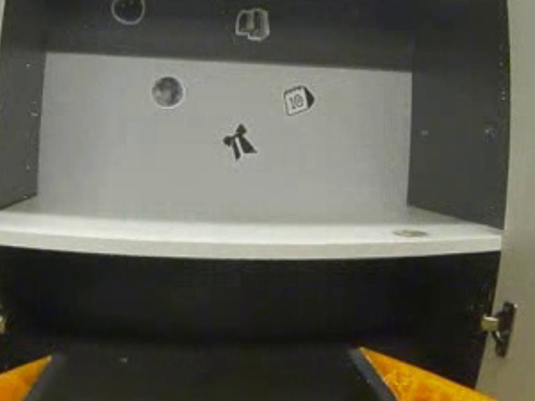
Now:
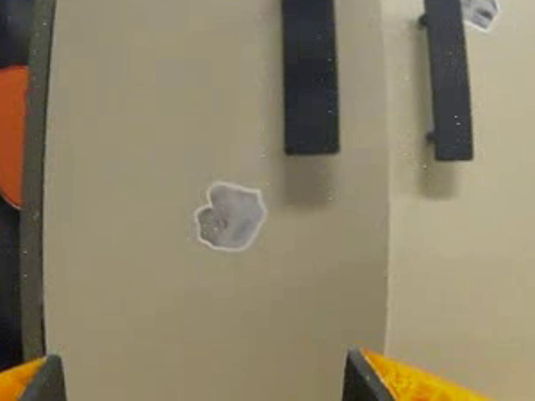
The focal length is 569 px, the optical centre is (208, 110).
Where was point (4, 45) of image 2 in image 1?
out of view
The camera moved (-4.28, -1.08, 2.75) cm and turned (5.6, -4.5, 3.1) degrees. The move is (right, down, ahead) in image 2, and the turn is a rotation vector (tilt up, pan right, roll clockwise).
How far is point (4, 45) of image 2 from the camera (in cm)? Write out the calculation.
Match in image 1: out of view, so can't triangulate
Depth: about 94.9 cm
